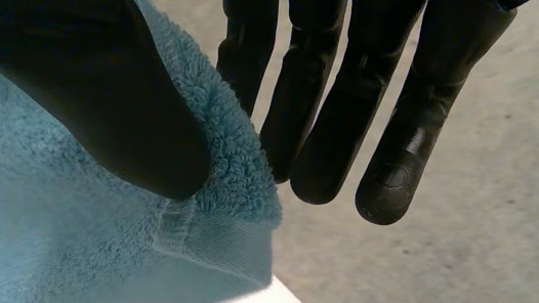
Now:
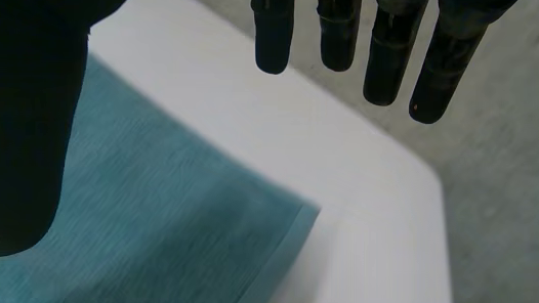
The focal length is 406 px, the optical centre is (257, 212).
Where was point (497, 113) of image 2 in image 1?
[367, 288]
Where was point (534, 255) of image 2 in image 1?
out of view
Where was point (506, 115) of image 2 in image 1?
[373, 291]
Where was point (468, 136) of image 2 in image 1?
[346, 301]
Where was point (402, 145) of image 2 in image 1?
[296, 298]
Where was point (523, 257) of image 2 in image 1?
out of view
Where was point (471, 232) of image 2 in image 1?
out of view
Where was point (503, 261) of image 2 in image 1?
out of view
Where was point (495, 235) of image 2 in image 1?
out of view
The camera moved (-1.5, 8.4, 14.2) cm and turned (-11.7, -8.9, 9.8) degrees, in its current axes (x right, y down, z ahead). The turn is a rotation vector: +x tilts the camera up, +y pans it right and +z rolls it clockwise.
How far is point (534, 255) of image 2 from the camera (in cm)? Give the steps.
Match in image 1: out of view, so can't triangulate
Depth ≈ 63.6 cm
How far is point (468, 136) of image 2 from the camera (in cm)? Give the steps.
Match in image 1: (346, 301)
Lens distortion: small
Corrected for the turn = (346, 301) rotated by (11.7, 8.9, -9.8) degrees = (420, 197)
Shift in y = 197 − 136 = 61 px
Pixels from centre = 197 − 212 = -15 px
Depth = (focal length × move down − pixels from centre × move ahead) ÷ shift = (406 × 8.4 − (-15) × 14.2) ÷ 61 = (3410.4 − (-213)) ÷ 61 = 3623.4 ÷ 61 = 59.4 cm
